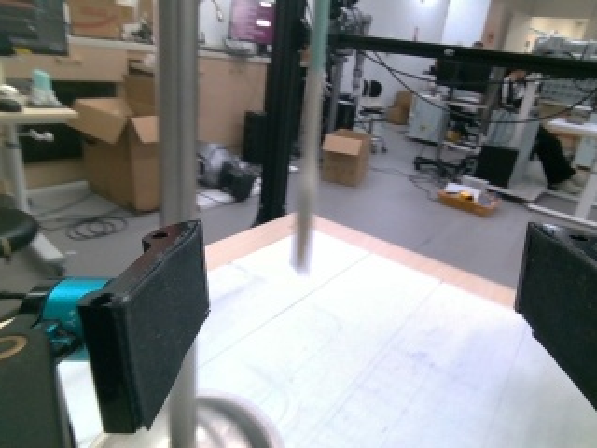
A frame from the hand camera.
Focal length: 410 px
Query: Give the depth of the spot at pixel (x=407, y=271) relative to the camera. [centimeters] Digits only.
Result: 62.6
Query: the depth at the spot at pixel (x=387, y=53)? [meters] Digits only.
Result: 1.189
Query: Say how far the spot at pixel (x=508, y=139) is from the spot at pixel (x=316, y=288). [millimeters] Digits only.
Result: 3330
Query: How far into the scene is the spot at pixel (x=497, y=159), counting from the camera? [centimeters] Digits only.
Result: 320.3
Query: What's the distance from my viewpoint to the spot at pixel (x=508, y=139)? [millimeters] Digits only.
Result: 3281
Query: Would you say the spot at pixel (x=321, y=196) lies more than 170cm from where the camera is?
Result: Yes
